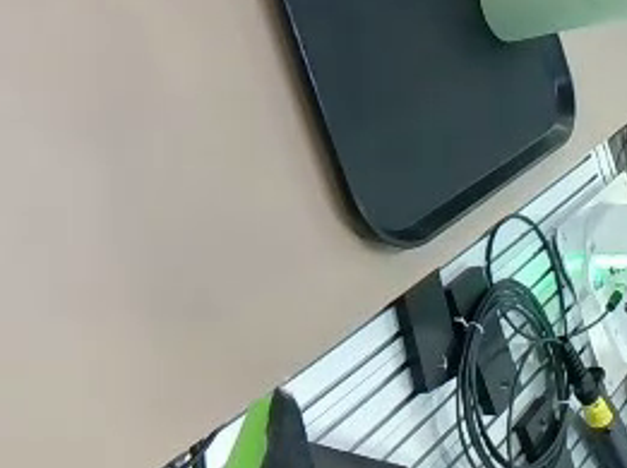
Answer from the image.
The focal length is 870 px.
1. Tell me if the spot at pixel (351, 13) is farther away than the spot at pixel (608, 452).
No.
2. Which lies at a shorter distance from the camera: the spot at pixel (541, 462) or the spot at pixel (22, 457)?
The spot at pixel (22, 457).
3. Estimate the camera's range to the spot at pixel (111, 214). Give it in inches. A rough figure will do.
18 in.
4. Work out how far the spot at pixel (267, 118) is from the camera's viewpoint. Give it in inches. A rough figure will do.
21 in.
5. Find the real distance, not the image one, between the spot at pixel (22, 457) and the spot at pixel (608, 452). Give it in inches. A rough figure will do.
32 in.
